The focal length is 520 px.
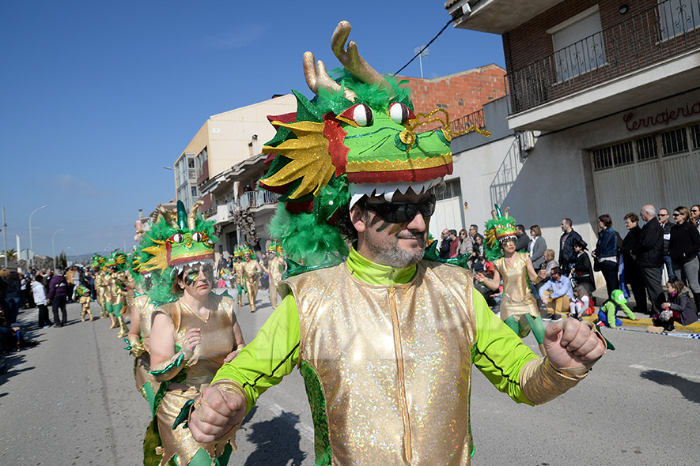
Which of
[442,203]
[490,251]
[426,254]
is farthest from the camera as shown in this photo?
[442,203]

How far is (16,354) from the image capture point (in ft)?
42.7

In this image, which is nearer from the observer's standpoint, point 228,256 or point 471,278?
point 471,278

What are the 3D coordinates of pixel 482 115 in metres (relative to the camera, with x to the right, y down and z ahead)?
(4.41, -3.90, 17.19)

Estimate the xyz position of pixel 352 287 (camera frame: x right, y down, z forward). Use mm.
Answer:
(9, 219, 2090)

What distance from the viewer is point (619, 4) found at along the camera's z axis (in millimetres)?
11504

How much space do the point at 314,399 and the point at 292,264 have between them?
23.9 inches

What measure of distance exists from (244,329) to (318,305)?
1062cm

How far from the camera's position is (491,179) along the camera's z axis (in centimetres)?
1540

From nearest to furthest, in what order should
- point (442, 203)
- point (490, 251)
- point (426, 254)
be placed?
point (426, 254) < point (490, 251) < point (442, 203)

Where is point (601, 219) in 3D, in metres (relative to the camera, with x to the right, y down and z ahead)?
(4.71, -0.24, 9.69)

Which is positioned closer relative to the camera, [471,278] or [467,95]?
[471,278]

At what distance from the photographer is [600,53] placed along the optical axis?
12107mm

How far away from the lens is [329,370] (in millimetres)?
1920

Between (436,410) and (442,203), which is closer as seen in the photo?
(436,410)

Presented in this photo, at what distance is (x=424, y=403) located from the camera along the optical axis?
1.88 meters

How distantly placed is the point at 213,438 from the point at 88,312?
69.8 ft

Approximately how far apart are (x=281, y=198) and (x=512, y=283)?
5829 millimetres

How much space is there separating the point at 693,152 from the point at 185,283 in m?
10.8

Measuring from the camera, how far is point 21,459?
5486mm

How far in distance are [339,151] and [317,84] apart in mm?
423

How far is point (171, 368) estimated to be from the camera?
10.7ft

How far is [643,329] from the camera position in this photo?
27.2ft
